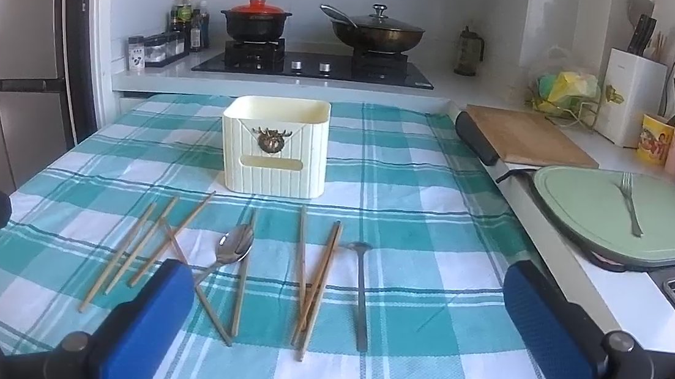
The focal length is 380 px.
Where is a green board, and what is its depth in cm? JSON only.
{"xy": [585, 200], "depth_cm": 48.8}
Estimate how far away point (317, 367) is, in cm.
30.2
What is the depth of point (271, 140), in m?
0.54
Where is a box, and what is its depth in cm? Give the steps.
Position in the image: (276, 139)
Edge pixels: (223, 142), (326, 150)
Size in pixels = sqrt((326 - 223)^2 + (150 - 142)^2) = 103 px
Actual size: about 15.7 cm
Depth = focal length * actual size / size in pixels = 380 * 15.7 / 103 = 57.9 cm
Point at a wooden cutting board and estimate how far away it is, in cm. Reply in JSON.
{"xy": [521, 136], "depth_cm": 71.2}
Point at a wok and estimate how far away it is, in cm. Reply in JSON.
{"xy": [378, 34], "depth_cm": 112.4}
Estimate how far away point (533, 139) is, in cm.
70.3
